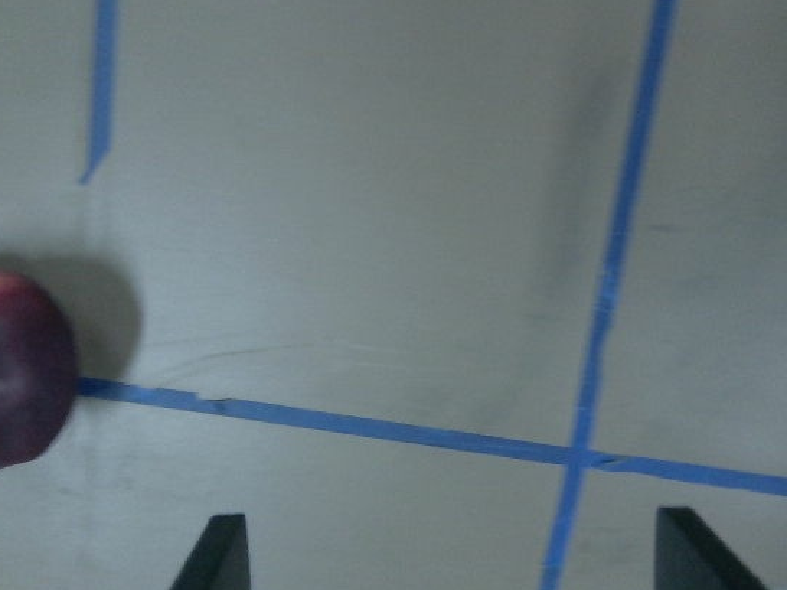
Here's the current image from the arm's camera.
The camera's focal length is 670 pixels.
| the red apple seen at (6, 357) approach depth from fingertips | 11.7 cm. |
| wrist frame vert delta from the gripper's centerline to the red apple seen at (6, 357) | 1.5 cm up. |
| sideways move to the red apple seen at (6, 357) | 17.3 cm left. |
